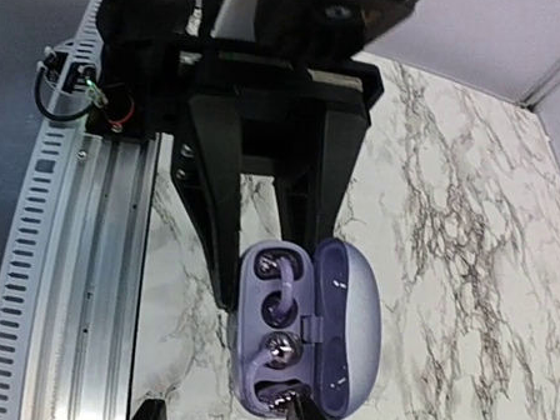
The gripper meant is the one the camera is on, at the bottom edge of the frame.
(1) Depth of the metal rail near (x=53, y=399) from the viewer?
[A] 21.2 cm [B] 30.5 cm
Solution: B
(2) Does the TCP fall short of the charging case near (x=336, y=328) after 2.1 cm along its heading?
[A] No [B] Yes
Solution: B
(3) Looking at the gripper, is the metal rail near (x=53, y=399) off to its left or its right?
[A] left [B] right
Solution: A
